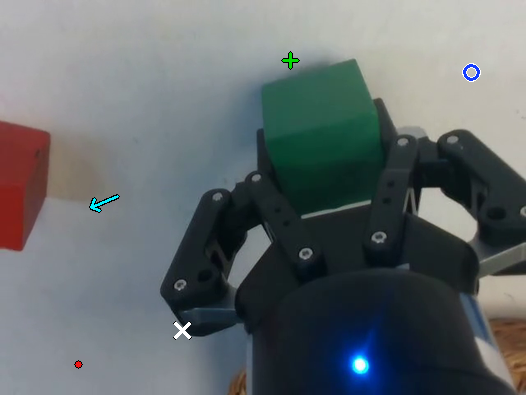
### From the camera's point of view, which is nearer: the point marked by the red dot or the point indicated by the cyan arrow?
point indicated by the cyan arrow

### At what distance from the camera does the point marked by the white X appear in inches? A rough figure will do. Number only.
16

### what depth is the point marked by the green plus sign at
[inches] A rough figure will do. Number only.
10

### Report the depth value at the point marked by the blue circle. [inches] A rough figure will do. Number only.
11

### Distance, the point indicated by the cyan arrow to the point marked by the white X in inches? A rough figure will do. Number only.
5

